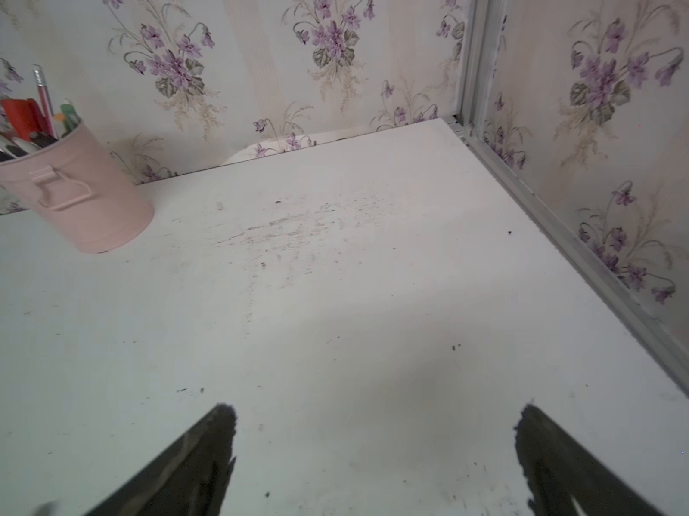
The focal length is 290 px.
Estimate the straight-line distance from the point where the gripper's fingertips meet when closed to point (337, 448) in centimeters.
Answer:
13.7

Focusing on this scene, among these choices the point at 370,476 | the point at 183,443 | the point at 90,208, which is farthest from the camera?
the point at 90,208

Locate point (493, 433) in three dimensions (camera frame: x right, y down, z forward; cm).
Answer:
(10.5, 11.5, 19.5)

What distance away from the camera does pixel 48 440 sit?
0.250 meters

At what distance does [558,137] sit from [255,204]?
40.5cm

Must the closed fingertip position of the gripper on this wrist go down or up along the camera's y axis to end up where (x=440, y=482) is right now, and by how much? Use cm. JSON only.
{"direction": "down", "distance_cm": 8.7}

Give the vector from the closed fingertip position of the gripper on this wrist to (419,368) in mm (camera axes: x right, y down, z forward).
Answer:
(53, 34, 137)

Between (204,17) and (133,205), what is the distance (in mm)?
251

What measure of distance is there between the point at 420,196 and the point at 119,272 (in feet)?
1.210

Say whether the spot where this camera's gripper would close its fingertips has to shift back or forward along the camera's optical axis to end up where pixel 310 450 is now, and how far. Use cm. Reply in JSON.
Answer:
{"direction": "forward", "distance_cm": 11.5}

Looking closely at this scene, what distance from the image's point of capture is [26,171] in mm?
318

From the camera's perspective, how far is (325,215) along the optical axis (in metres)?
0.368

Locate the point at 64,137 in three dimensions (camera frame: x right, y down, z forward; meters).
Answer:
(-0.296, -0.120, 0.335)

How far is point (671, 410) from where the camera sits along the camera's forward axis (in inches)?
7.18

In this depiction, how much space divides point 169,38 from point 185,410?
0.439 meters

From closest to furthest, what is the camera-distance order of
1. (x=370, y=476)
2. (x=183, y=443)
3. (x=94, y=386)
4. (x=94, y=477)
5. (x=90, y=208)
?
(x=183, y=443), (x=370, y=476), (x=94, y=477), (x=94, y=386), (x=90, y=208)

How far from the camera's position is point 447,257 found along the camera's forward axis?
296 millimetres

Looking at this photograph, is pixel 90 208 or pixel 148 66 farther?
pixel 148 66

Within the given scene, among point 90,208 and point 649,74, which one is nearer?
point 649,74

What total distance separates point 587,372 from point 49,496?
1.312ft

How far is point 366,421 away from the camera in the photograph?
8.47 inches

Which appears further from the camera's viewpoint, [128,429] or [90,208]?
[90,208]

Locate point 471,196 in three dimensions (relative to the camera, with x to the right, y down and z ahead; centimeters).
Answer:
(15.9, -7.1, 34.7)

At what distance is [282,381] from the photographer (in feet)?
0.806

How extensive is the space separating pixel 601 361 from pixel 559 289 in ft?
0.214

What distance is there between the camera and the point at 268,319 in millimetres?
286

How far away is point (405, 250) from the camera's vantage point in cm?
31.1
